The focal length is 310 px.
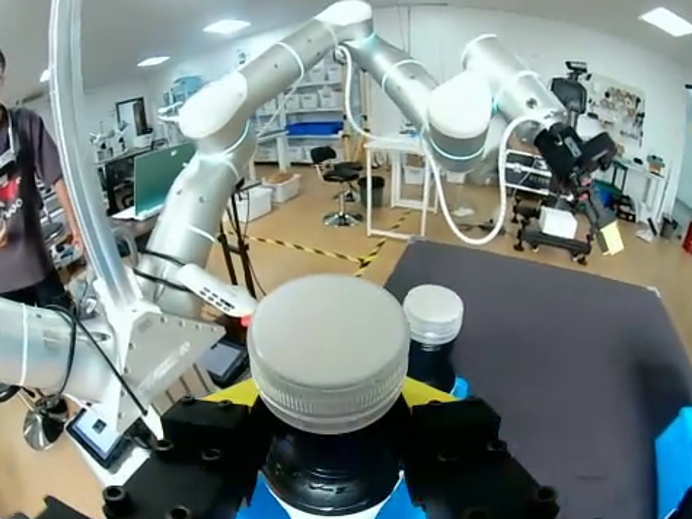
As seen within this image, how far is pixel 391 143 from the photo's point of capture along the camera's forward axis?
219.6 cm

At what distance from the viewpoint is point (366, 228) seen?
2.584 m

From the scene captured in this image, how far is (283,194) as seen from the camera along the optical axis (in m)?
3.153

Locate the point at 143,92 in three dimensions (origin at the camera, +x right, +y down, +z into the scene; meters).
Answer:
(-4.174, -3.495, 4.667)

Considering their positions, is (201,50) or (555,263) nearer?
(555,263)

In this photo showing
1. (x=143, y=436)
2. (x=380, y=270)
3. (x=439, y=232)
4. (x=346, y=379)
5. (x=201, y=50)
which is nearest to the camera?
(x=346, y=379)

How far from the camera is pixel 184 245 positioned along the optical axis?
47.7cm

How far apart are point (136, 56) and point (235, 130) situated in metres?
5.630

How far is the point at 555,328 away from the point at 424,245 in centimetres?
34.6

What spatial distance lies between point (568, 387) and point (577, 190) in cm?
26.8

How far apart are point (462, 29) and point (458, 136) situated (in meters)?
4.163

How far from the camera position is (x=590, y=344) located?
0.381 metres

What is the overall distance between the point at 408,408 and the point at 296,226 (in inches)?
103.15

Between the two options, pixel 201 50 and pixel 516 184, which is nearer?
pixel 516 184

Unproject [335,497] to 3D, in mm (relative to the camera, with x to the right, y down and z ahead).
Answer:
(-3, 77, 78)

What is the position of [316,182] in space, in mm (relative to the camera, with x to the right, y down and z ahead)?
(-360, -951, 3740)

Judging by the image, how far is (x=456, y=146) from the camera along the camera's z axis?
1.436ft

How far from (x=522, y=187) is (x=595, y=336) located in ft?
10.493

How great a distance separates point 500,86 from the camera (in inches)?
14.24

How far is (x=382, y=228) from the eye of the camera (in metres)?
2.580

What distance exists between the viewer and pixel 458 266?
0.604 metres

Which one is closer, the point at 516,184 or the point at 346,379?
the point at 346,379

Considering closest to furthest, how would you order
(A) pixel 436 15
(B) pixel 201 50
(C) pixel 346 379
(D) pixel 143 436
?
(C) pixel 346 379 → (D) pixel 143 436 → (A) pixel 436 15 → (B) pixel 201 50
